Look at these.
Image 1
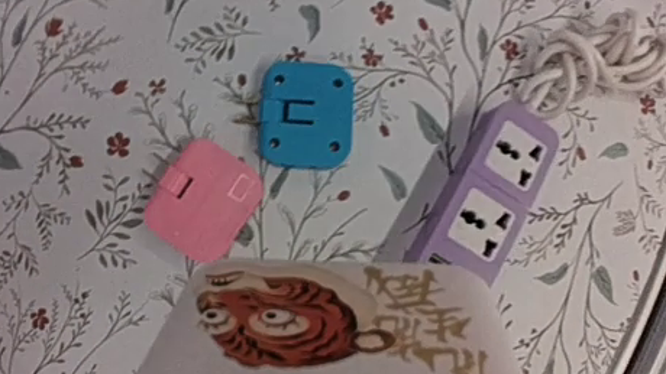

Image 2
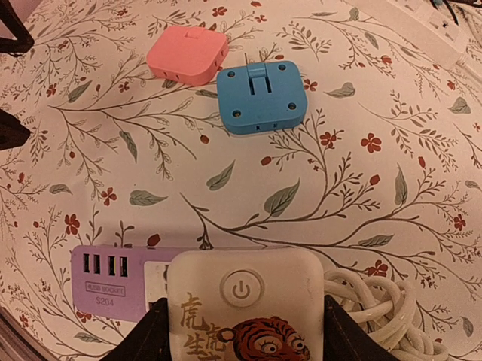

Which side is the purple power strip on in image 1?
Right.
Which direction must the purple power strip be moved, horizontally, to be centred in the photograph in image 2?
Right.
